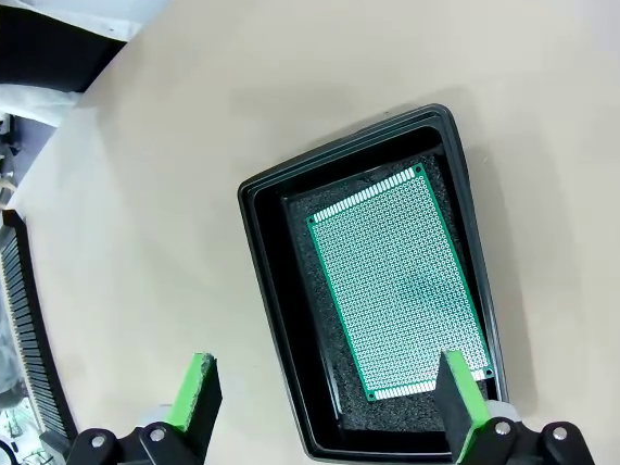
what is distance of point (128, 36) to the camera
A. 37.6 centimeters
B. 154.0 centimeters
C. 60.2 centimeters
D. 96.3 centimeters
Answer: A.
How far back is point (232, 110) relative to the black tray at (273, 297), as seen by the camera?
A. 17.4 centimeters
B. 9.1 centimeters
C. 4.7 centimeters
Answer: C.
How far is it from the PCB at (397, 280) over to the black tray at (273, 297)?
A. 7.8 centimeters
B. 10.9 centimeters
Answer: A.
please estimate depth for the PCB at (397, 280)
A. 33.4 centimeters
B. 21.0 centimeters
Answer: B.
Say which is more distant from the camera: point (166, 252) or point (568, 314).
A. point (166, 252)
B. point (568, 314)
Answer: A.
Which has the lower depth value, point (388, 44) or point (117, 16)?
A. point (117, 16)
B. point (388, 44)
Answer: B.
